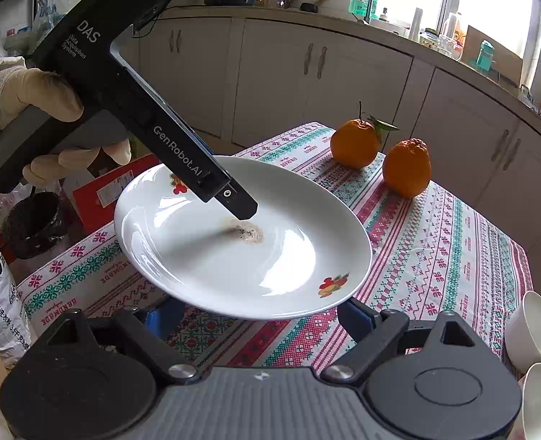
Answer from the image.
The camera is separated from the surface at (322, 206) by eight inches.
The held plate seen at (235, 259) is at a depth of six inches.
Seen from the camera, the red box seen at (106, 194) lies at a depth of twenty-seven inches.
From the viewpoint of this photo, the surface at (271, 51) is forty inches away.
